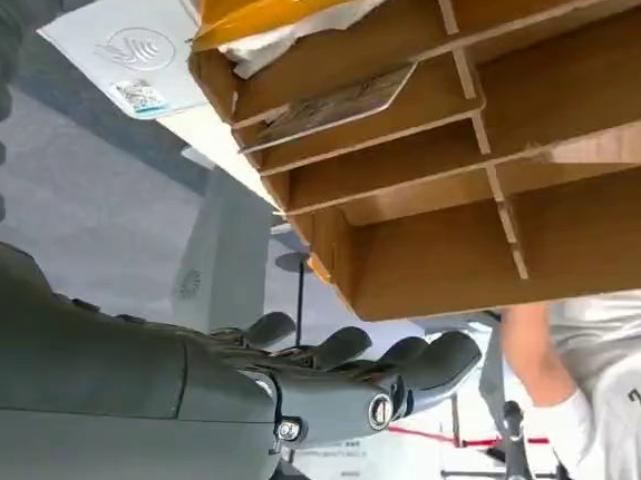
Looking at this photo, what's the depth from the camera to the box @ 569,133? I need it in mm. 178
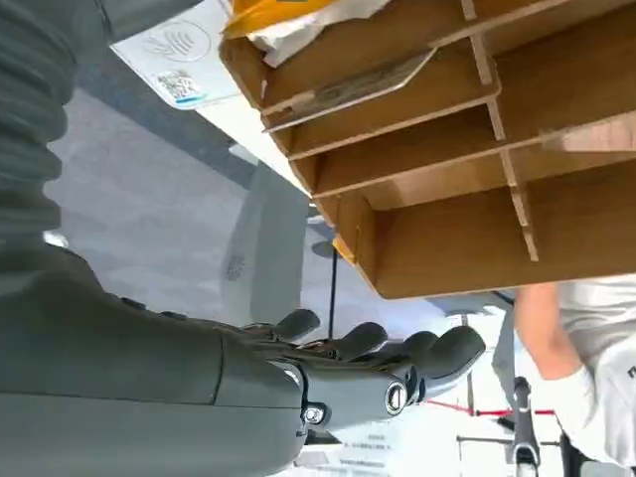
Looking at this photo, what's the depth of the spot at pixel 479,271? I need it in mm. 234
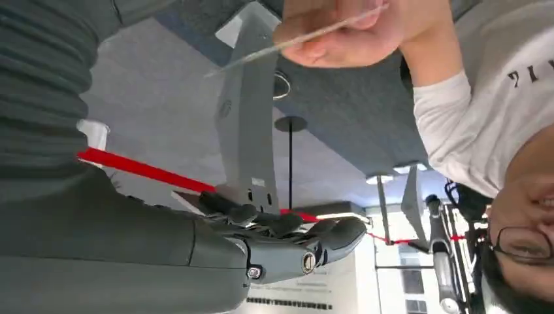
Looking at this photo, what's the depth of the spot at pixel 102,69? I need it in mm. 1856
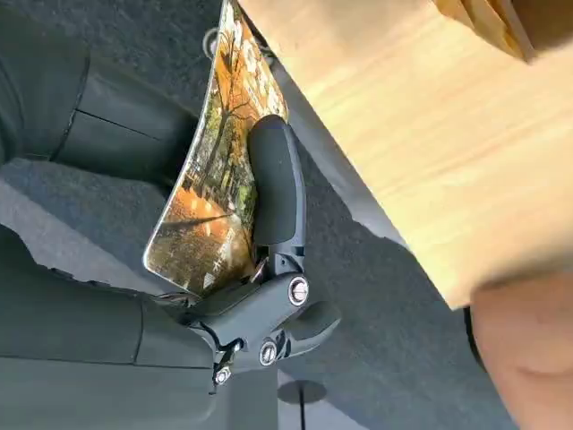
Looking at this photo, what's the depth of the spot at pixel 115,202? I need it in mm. 1341
